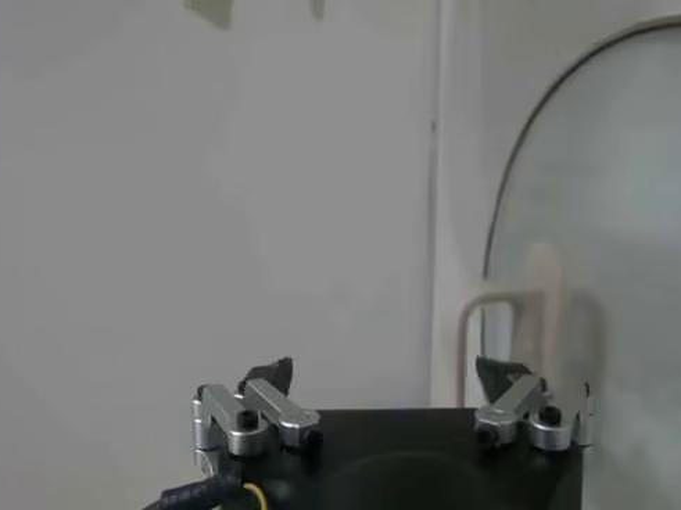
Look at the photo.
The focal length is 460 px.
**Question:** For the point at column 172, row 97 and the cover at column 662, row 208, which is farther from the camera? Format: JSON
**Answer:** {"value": "point at column 172, row 97"}

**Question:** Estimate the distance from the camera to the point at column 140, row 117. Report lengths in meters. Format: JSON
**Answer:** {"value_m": 0.505}

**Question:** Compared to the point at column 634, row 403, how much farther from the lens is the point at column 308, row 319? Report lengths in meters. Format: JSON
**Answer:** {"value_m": 0.382}

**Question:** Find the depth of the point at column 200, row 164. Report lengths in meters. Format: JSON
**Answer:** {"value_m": 0.516}

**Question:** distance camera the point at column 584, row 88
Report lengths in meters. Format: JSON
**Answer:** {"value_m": 0.206}

